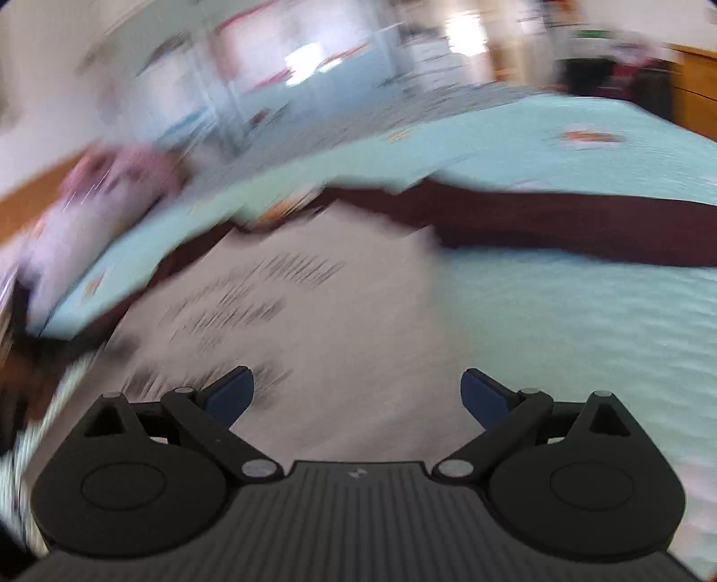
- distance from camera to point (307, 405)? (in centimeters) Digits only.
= 19.5
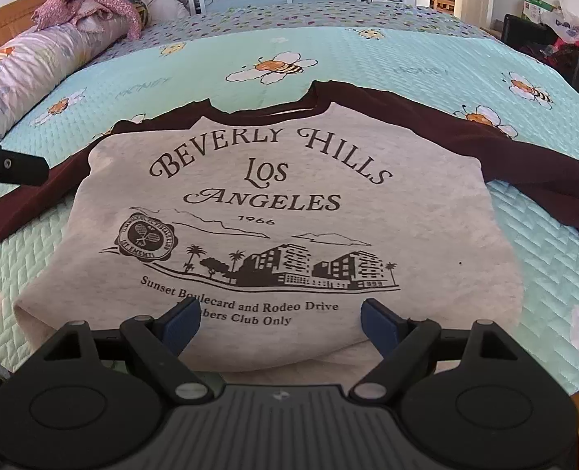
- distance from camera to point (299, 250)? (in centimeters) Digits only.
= 21.0
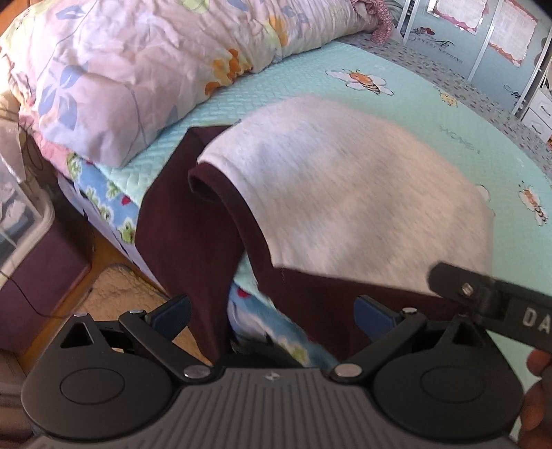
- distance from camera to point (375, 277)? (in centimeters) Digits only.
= 20.9
